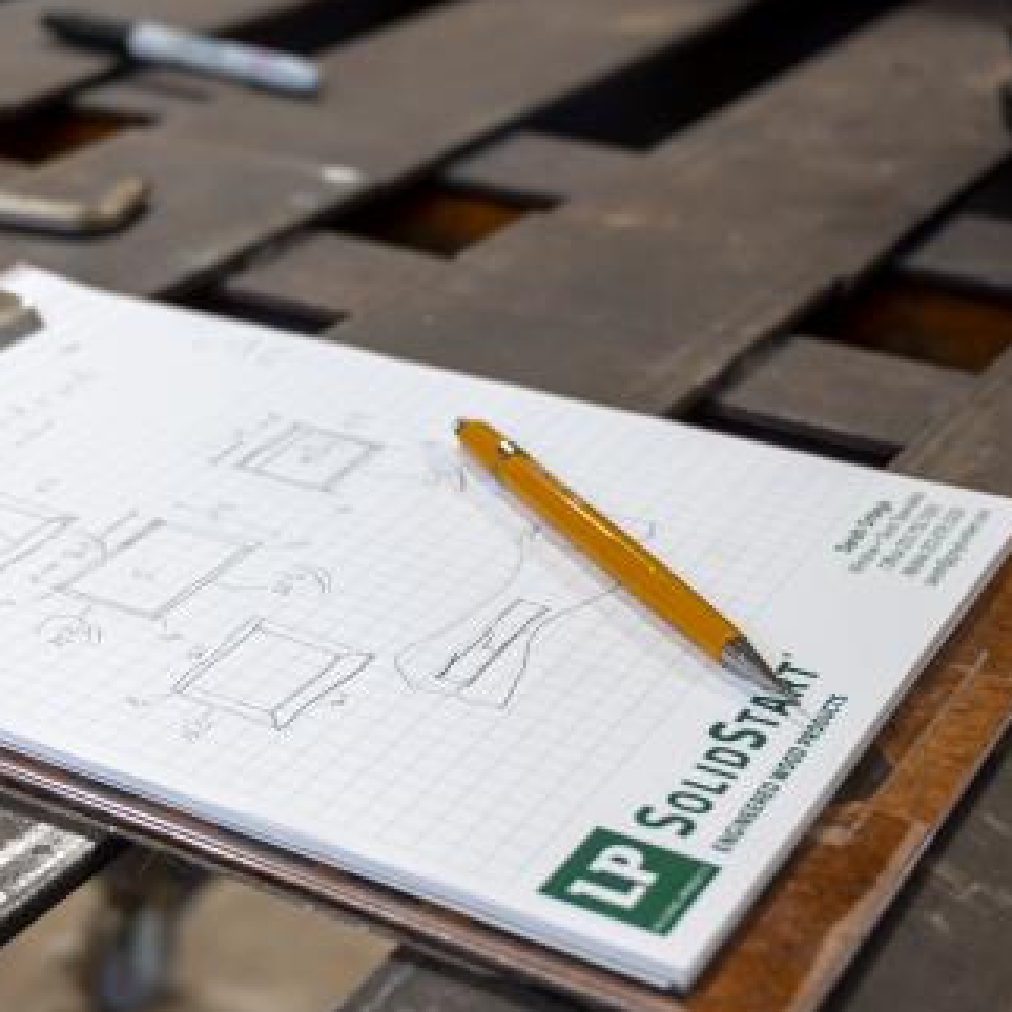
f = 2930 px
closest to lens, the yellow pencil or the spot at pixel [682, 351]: The yellow pencil.
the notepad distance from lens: 0.59 meters.
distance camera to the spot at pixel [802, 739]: 0.54 meters.
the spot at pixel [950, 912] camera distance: 0.51 meters.
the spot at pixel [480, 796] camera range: 0.53 meters.
